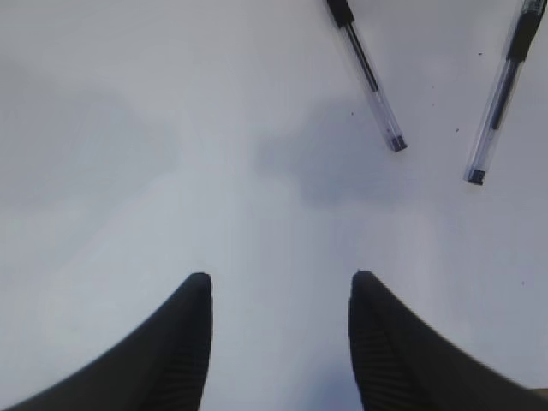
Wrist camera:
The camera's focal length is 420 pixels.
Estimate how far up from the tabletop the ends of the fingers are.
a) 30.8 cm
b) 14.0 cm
b) 14.0 cm
